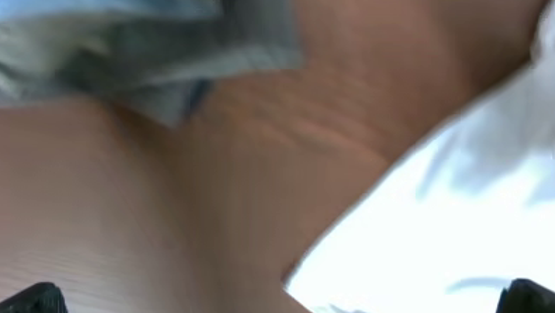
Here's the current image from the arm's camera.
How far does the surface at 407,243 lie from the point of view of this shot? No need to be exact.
about 366 mm
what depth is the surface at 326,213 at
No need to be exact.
about 346 mm
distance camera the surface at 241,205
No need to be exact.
about 326 mm
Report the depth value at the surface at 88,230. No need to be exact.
about 293 mm
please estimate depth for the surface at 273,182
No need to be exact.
about 335 mm
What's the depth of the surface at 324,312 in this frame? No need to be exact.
about 339 mm
